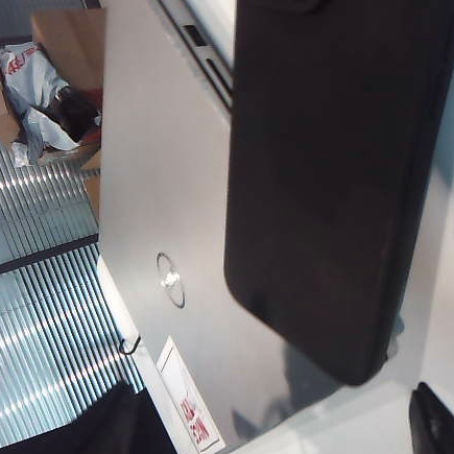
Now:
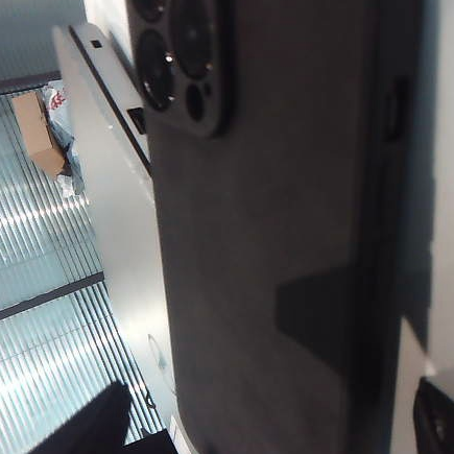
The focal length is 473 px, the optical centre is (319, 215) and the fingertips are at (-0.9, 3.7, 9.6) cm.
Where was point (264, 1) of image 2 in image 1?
out of view
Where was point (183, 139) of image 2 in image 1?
[277, 19]
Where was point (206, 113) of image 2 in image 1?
out of view
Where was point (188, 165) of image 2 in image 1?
[279, 42]
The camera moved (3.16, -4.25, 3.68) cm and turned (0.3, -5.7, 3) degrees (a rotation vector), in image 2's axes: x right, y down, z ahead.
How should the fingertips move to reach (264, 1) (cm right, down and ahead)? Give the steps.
In image 1: out of view, so can't triangulate
Depth by eye ≈ 8.0 cm
Right of the camera = (x − centre x) × depth ÷ focal length = (264 − 319) × 8.0 ÷ 473 = -0.9 cm
Down from the camera = (y − centre y) × depth ÷ focal length = (1 − 215) × 8.0 ÷ 473 = -3.6 cm
Offset = (right, down, depth) − fingertips = (-0.9, -3.6, 8.0) − (-0.9, 3.7, 9.6) = (0.0, -7.3, -1.6) cm
Between the fingers? no
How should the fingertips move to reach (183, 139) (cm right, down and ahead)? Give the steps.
In image 1: (277, 19)
Lens distortion: small
Corrected for the turn = (277, 19) rotated by (-0.3, 5.7, -3) degrees = (314, 24)
Disparity in x = 314 − 183 = 131 px
Pixels from centre = 314 − 319 = -5 px
Depth = (focal length × move right − pixels from centre × move ahead) ÷ disparity = (473 × 3.16 − (-5) × 3.68) ÷ 131 = (1494.68 − (-18.4)) ÷ 131 = 1513.08 ÷ 131 = 11.6 cm
Right of the camera = (x − centre x) × depth ÷ focal length = (183 − 319) × 11.6 ÷ 473 = -3.3 cm
Down from the camera = (y − centre y) × depth ÷ focal length = (139 − 215) × 11.6 ÷ 473 = -1.9 cm
Offset = (right, down, depth) − fingertips = (-3.3, -1.9, 11.6) − (-0.9, 3.7, 9.6) = (-2.4, -5.6, 2.0) cm
Between the fingers? no
